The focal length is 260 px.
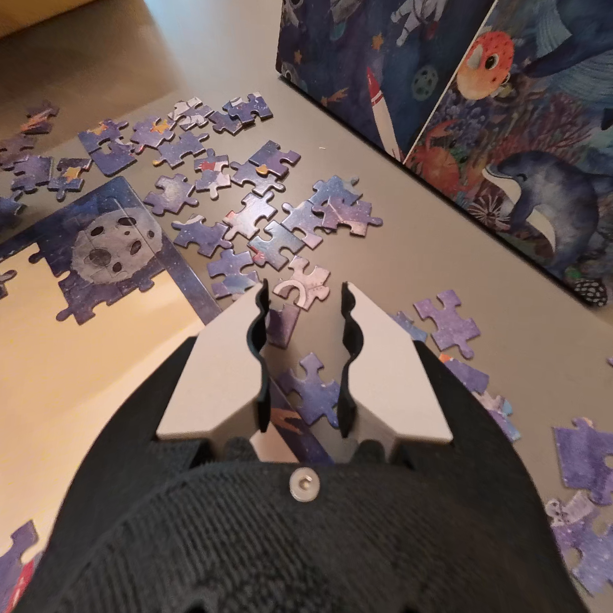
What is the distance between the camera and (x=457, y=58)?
0.144 metres

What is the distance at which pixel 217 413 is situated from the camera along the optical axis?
0.219 ft

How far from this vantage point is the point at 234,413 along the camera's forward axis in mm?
67

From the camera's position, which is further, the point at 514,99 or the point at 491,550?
the point at 514,99

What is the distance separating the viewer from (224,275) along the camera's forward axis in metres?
0.174

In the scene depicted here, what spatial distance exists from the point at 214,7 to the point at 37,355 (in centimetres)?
36.9

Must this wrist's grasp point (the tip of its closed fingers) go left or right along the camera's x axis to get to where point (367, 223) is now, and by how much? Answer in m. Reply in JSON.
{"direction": "right", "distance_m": 0.043}

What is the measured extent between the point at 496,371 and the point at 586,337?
0.058 m

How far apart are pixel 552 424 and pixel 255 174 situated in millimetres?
245

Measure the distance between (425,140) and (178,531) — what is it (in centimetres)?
22.3

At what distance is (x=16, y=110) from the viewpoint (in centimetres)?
23.3

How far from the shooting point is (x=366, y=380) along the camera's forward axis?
0.076 meters

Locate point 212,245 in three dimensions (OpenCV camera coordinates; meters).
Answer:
(-0.066, -0.043, 0.180)

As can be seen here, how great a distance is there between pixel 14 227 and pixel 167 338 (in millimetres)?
158

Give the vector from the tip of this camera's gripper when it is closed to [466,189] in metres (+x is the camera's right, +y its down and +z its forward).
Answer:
(0.106, -0.063, 0.017)

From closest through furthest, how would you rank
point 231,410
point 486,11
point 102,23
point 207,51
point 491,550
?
point 491,550, point 231,410, point 486,11, point 207,51, point 102,23

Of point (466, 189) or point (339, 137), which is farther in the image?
point (339, 137)

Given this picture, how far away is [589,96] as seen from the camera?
0.391ft

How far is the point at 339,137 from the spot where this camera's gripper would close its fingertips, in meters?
0.136

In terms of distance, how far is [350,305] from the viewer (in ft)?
0.386

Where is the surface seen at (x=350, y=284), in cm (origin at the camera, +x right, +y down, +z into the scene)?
(2.2, -1.1, 12.7)

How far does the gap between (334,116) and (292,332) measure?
18.6 cm

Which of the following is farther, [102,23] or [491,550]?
[102,23]

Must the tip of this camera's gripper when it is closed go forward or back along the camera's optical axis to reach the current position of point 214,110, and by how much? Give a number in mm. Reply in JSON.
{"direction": "forward", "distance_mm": 71}

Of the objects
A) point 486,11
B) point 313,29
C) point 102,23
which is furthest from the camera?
point 102,23

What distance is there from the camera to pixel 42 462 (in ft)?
0.463

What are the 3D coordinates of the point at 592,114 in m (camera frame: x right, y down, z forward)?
(0.134, -0.090, 0.121)
